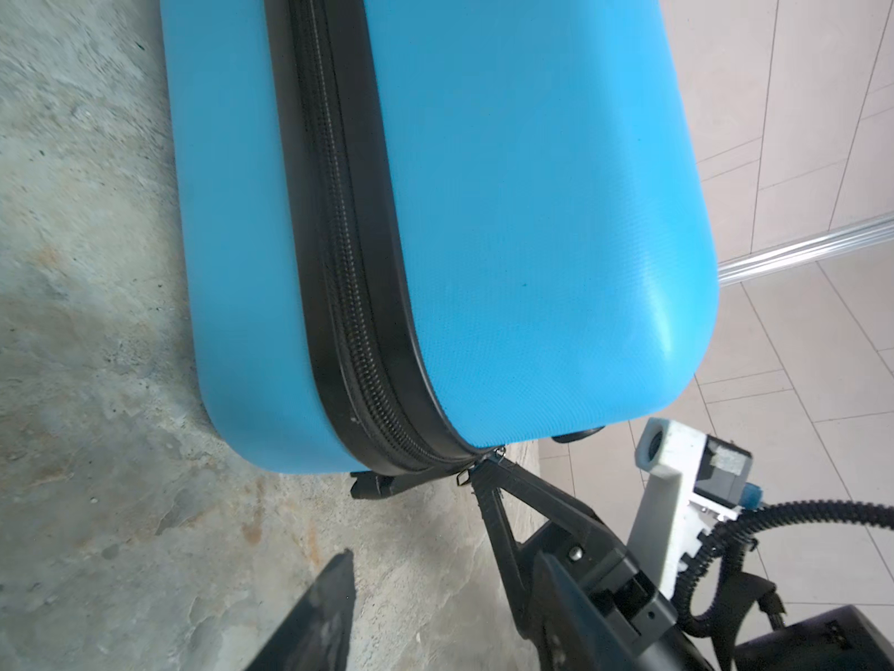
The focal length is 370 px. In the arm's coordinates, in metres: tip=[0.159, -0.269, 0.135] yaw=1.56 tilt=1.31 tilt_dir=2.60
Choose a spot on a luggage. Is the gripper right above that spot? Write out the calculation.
Luggage: at (448, 250)
Where the gripper would land: (144, 581)
Gap right in the picture: about -0.020 m, ignoring height (the point only appears right of the landing spot because of the viewpoint)
Gap up in the picture: about 0.078 m
Picture right, in the arm's axes = (cos(yaw), sin(yaw)) = (cos(1.56), sin(1.56)) = (0.011, 1.000)
Picture up, in the arm's axes = (-sin(yaw), cos(yaw)) = (-1.000, 0.011)
Move = gap right * picture right + gap up * picture up = -0.020 * (0.011, 1.000) + 0.078 * (-1.000, 0.011) = (-0.078, -0.019) m
New position = tip + move = (0.159, -0.269) + (-0.078, -0.019) = (0.081, -0.288) m
Distance to move = sqrt((-0.078)^2 + (-0.019)^2) = 0.080 m
Lined up (within 0.02 m)? 0.080 >= 0.02, so no
